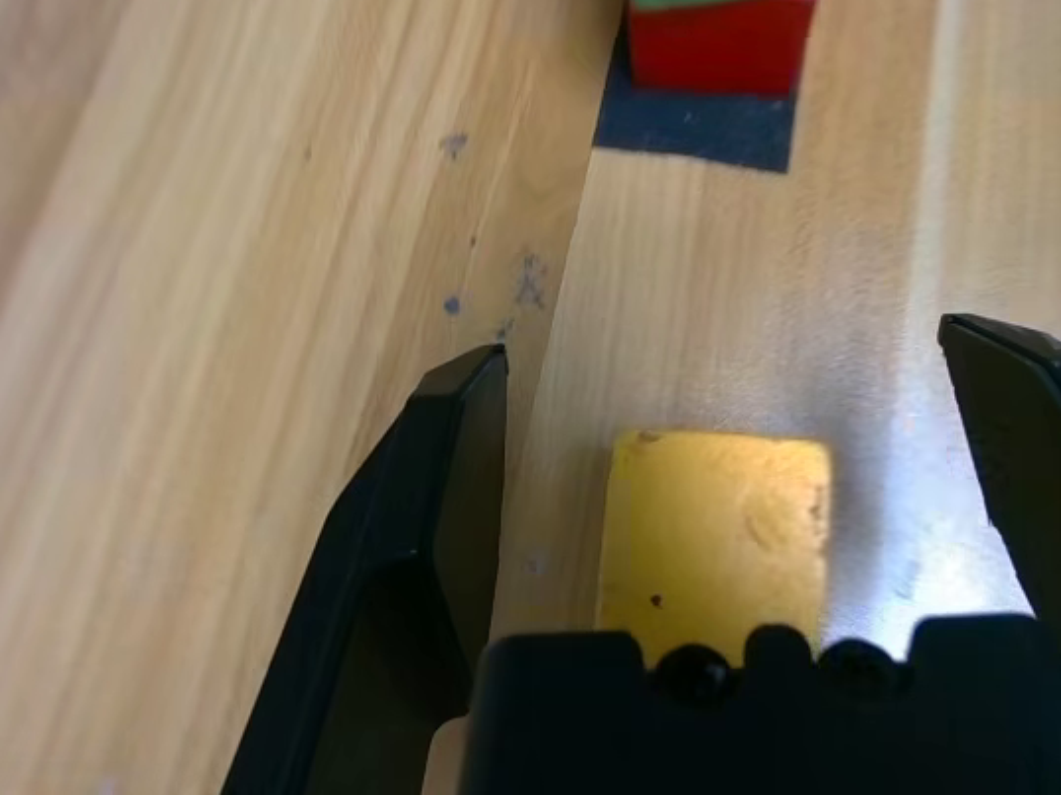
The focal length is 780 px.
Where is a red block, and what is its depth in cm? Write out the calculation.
Pixel: (742, 46)
Edges: (630, 42), (805, 42)
Apparent size = 805 − 630 = 175 px
Real size ≈ 4.0 cm
Distance from the camera = focal length × real size ÷ apparent size = 780 × 4.0 ÷ 175 = 17.8 cm
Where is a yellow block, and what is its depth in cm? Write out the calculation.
Pixel: (716, 517)
Edges: (601, 544), (822, 556)
Apparent size = √((822 − 601)² + (556 − 544)²) = 221 px
Real size ≈ 3.8 cm
Distance from the camera = focal length × real size ÷ apparent size = 780 × 3.8 ÷ 221 = 13.4 cm
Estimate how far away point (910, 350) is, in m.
0.182
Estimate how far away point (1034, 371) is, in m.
0.097
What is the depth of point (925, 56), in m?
0.200
